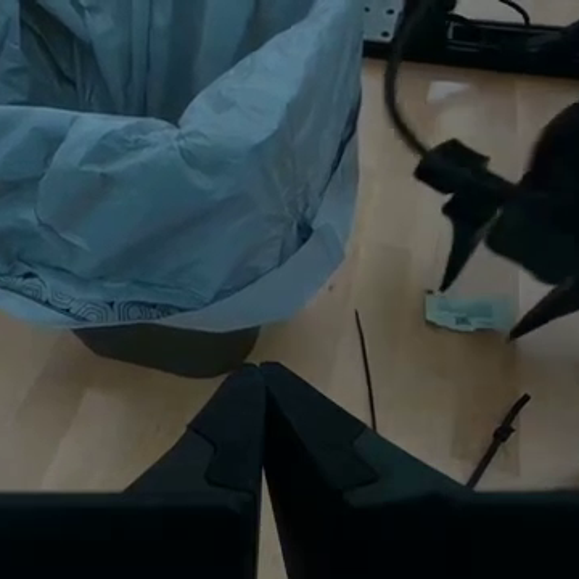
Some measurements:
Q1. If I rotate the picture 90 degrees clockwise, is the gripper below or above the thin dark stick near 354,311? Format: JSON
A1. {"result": "above"}

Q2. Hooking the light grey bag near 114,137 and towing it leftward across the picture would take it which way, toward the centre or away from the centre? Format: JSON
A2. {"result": "away from the centre"}

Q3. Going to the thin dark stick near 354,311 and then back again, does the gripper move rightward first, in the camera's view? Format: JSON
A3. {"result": "yes"}

